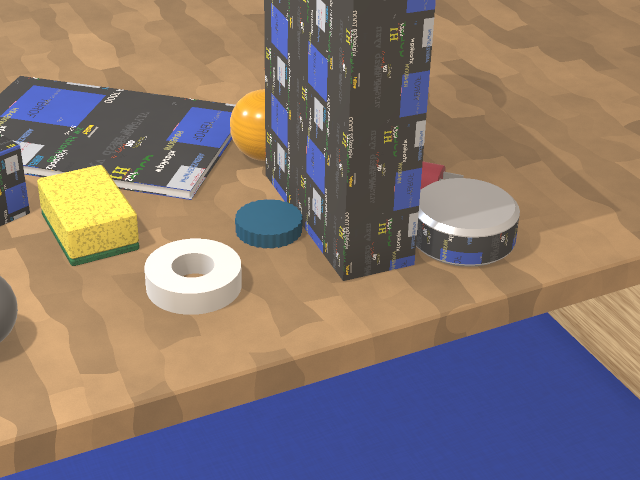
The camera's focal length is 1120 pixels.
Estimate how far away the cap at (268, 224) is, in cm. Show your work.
Physical span: about 5.3 cm
Endpoints: (235, 224), (301, 224)
Span in the image = 301 - 235 = 66 px
Distance = focal length * physical span / span in the image = 1120 * 5.3 / 66 = 89.9 cm
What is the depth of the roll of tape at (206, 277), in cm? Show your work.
Physical span: about 7.0 cm
Endpoints: (145, 277), (240, 277)
Span in the image = 240 - 145 = 95 px
Distance = focal length * physical span / span in the image = 1120 * 7.0 / 95 = 82.5 cm
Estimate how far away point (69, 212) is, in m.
0.86
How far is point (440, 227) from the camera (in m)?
0.86
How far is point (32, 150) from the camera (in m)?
0.99
